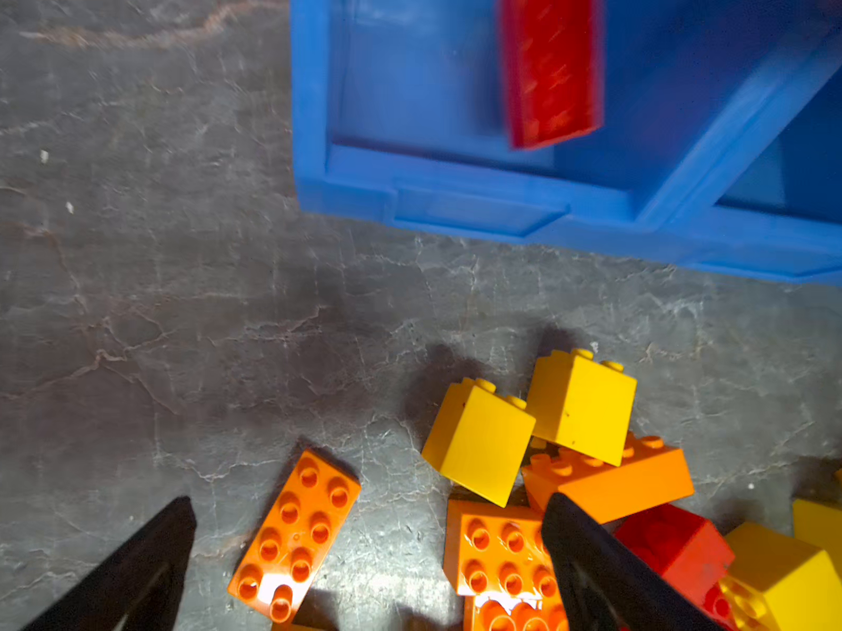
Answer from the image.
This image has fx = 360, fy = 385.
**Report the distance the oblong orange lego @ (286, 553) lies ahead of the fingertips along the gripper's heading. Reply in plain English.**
The oblong orange lego @ (286, 553) is 37 mm ahead.

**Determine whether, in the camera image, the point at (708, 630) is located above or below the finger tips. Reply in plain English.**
In the camera image, the point at (708, 630) is below the finger tips.

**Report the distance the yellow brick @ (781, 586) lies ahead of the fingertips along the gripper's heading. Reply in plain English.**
The yellow brick @ (781, 586) is 28 mm ahead.

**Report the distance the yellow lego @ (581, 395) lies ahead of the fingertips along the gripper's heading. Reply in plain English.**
The yellow lego @ (581, 395) is 70 mm ahead.

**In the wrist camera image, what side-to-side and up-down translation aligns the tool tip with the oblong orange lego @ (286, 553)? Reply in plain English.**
36 mm to the left and 75 mm down, roughly.

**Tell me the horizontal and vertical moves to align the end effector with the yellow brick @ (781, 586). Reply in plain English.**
Shift it 188 mm to the right and 88 mm down.

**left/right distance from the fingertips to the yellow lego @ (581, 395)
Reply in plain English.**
That's 101 mm to the right.

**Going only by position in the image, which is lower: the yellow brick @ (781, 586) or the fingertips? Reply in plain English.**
In the image, the yellow brick @ (781, 586) appears lower than the fingertips.

